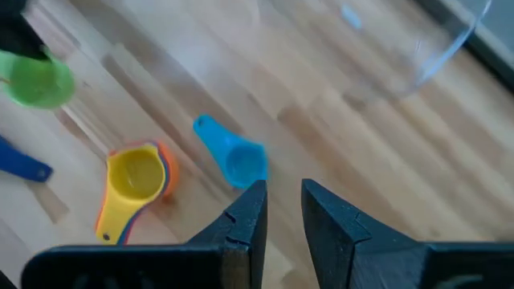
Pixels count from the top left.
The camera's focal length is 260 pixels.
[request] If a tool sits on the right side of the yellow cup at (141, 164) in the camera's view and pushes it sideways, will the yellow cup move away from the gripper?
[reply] Yes
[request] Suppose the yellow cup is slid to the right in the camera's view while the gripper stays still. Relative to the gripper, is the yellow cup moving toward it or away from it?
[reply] Toward it
